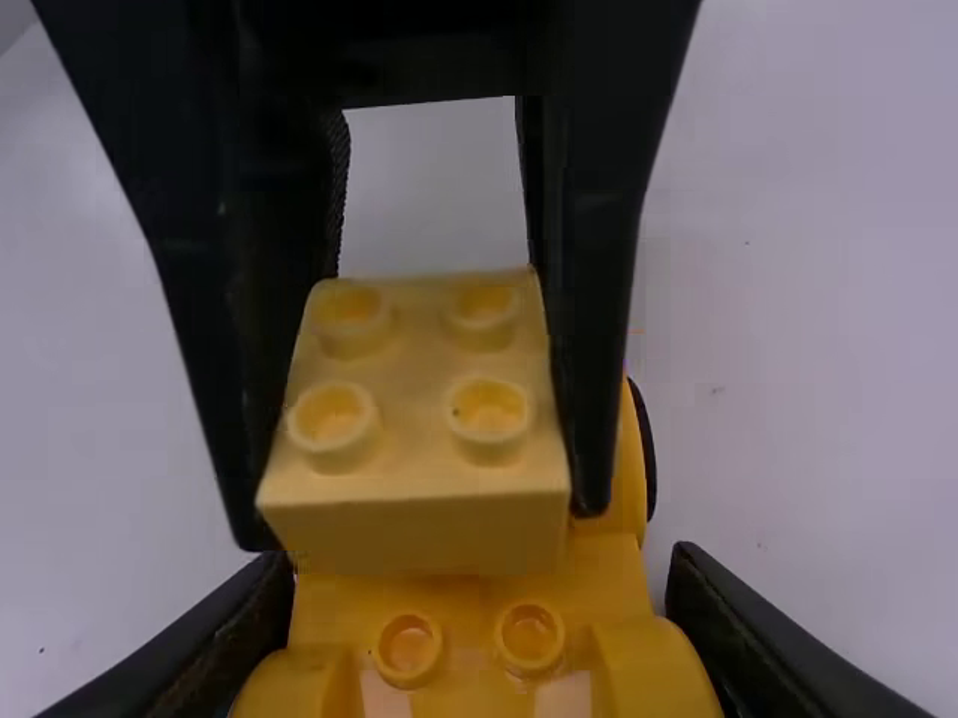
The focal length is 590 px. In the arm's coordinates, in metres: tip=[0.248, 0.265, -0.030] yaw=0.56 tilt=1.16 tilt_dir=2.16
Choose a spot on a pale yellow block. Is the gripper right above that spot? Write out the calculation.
Pale yellow block: at (419, 524)
Going straight down, the gripper lands at: (485, 580)
Offset right in the picture ~ -0.005 m
Offset up in the picture ~ -0.005 m (measured in the arm's xy plane; from this camera angle, the point appears above the landing spot)
Picture right, in the arm's axes = (cos(yaw), sin(yaw)) = (cos(0.56), sin(0.56)) = (0.847, 0.531)
Picture up, in the arm's axes = (-sin(yaw), cos(yaw)) = (-0.531, 0.847)
Move = offset right * picture right + offset up * picture up = -0.005 * (0.847, 0.531) + (-0.005) * (-0.531, 0.847) = (-0.002, -0.007) m
Target = tip + move = (0.248, 0.265) + (-0.002, -0.007) = (0.246, 0.258) m
Length of the move = sqrt((-0.002)**2 + (-0.007)**2) = 0.007 m
Lined up (within 0.02 m)? 0.007 < 0.02, so yes
